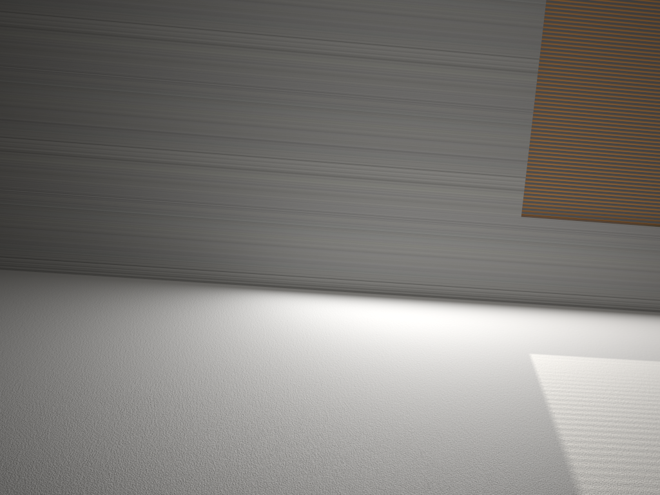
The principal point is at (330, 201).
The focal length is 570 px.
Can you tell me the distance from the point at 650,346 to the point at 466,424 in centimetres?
188

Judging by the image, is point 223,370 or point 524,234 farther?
point 524,234

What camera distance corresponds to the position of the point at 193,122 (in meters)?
4.10

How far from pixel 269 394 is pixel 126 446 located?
0.67 metres

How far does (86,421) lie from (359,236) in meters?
2.46

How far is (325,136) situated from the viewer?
416 centimetres

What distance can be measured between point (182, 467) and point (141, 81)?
289cm

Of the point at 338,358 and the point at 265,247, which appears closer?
the point at 338,358

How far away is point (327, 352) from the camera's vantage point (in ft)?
9.97

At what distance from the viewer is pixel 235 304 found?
12.4 ft

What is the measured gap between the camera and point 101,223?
4155mm

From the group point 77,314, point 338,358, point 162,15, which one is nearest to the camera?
point 338,358

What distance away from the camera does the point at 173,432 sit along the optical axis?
212cm

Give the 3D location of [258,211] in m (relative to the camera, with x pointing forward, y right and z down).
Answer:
(4.20, -0.53, 0.07)

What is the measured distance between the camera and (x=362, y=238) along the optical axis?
4.25 metres

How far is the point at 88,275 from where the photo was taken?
4.19 metres

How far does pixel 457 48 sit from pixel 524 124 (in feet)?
2.46

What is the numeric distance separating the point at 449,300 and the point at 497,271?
0.43 m

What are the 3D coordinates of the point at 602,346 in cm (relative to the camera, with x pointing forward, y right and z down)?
(350, 167, 89)

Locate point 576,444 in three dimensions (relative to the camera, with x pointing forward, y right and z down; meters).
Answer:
(2.27, 0.98, 0.97)

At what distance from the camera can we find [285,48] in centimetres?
408

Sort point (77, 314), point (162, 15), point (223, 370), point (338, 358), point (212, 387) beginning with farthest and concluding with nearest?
point (162, 15) → point (77, 314) → point (338, 358) → point (223, 370) → point (212, 387)

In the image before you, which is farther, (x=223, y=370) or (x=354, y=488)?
(x=223, y=370)
